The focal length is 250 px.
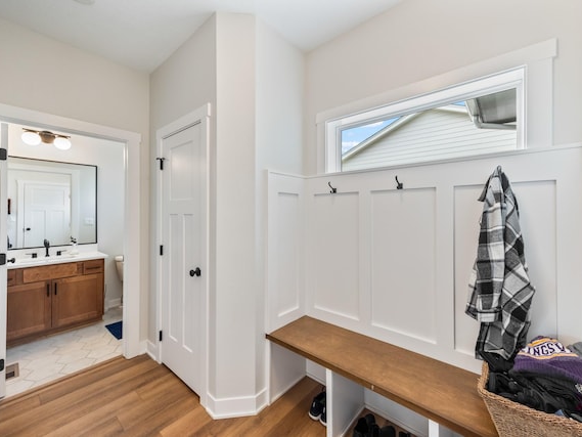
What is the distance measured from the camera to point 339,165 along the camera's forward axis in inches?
78.6

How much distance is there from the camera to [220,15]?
1.70 metres

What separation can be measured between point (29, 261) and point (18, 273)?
0.19m

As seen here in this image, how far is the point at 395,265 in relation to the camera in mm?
1567

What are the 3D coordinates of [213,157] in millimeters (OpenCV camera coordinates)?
(-517, -412, 1721)

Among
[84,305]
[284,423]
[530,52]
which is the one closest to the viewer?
[530,52]

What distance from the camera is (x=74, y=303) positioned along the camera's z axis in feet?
9.76

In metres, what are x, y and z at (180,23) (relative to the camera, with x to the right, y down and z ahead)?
(-0.78, -1.39, 1.83)

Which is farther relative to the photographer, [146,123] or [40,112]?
[146,123]

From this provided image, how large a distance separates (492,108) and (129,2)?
2.32 m

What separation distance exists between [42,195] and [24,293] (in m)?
1.13

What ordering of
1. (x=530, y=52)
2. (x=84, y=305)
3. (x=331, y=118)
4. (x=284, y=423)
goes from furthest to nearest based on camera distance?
(x=84, y=305) > (x=331, y=118) > (x=284, y=423) > (x=530, y=52)

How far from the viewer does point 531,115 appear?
117cm

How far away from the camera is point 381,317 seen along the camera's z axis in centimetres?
163

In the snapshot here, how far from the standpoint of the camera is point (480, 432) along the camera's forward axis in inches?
36.6

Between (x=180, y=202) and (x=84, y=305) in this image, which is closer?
(x=180, y=202)

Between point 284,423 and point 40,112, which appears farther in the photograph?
point 40,112

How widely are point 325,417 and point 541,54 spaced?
2.32 metres

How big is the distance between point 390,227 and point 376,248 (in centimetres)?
16

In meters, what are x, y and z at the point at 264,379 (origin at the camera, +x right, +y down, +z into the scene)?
(-0.18, 1.12, 1.77)

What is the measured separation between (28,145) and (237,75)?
295 centimetres

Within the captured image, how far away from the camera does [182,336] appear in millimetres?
2055

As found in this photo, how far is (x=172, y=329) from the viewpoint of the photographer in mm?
2182
